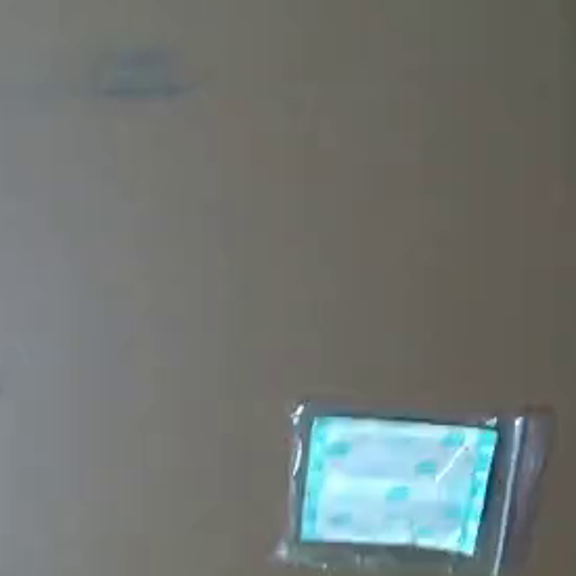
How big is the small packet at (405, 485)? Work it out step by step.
Actual size ≈ 12.4 cm
Opposite edges: (293, 478), (535, 495)
Apparent size = sqrt((535 - 293)^2 + (495 - 478)^2) = 243 px
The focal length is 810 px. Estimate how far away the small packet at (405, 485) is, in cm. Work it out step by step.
Depth = focal length * actual size / apparent size = 810 * 12.4 / 243 = 41.3 cm
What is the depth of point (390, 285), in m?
0.370
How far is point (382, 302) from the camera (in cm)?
37.3
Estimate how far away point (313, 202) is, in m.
0.355
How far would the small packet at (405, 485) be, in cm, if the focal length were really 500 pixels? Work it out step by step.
Depth = focal length * actual size / apparent size = 500 * 12.4 / 243 = 25.5 cm
